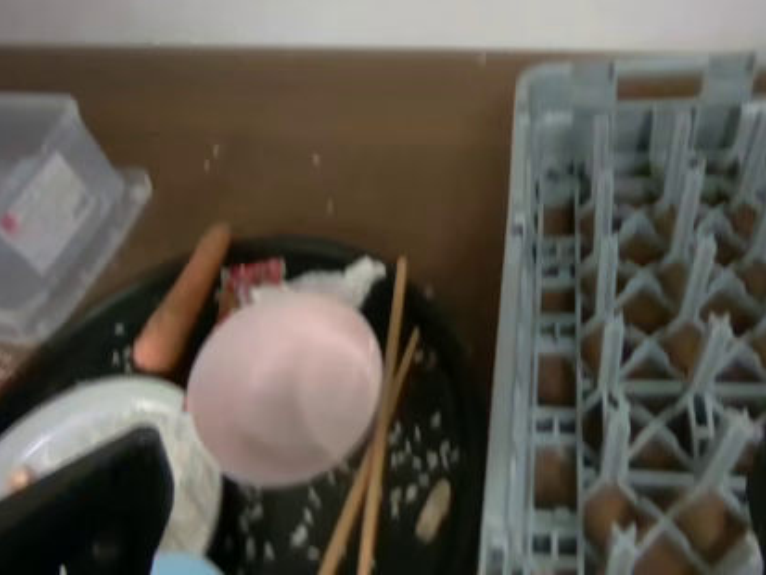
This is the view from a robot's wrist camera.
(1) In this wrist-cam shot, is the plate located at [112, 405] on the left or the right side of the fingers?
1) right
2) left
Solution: 2) left
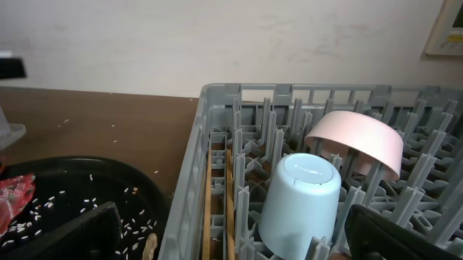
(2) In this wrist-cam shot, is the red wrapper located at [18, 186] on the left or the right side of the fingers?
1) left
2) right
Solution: 1) left
